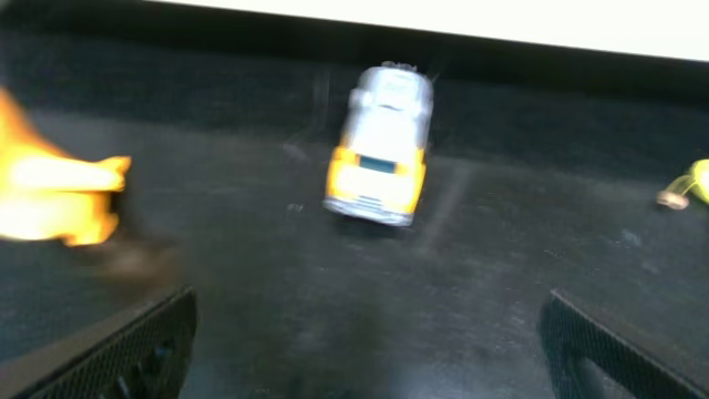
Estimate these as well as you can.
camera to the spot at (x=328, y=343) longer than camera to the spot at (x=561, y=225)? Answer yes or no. No
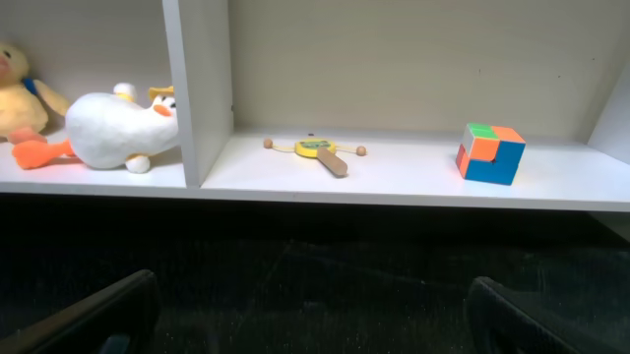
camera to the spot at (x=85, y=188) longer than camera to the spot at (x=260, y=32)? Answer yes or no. No
